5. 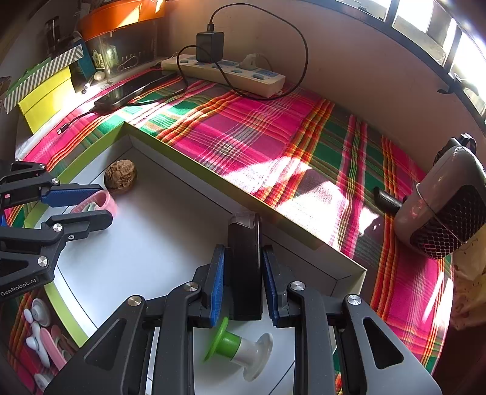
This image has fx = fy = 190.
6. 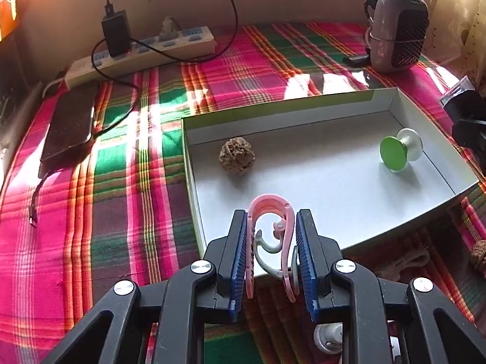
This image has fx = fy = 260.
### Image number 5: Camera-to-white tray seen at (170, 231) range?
Approximately 13.2 cm

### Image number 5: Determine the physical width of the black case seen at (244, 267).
Approximately 1.8 cm

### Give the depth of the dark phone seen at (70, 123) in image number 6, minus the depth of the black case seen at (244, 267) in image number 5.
13.7 cm

